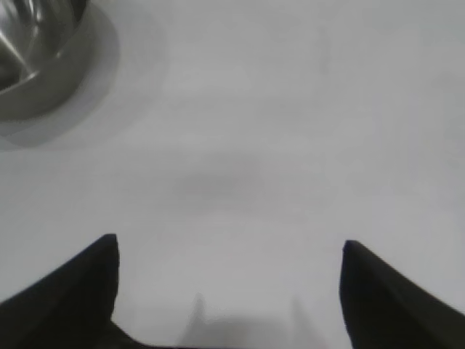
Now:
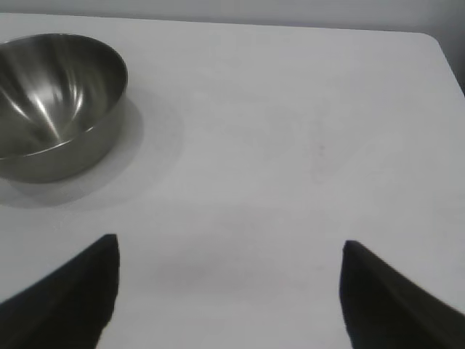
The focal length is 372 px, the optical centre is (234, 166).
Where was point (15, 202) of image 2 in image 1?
out of view
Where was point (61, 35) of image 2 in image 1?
out of view
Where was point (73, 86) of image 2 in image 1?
out of view
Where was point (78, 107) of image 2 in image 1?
[39, 23]
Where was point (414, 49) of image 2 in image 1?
out of view
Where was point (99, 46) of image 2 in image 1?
out of view
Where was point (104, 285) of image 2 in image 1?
on the gripper
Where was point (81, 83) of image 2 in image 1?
out of view
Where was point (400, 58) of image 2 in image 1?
out of view
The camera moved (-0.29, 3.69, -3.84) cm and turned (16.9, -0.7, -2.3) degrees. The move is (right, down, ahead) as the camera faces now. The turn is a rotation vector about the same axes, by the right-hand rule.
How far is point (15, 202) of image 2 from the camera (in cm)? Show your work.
In image 1: out of view, so can't triangulate
Depth by eye ≈ 39.8 cm
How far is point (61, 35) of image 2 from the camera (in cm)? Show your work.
In image 1: out of view, so can't triangulate
Depth by eye ≈ 46.1 cm
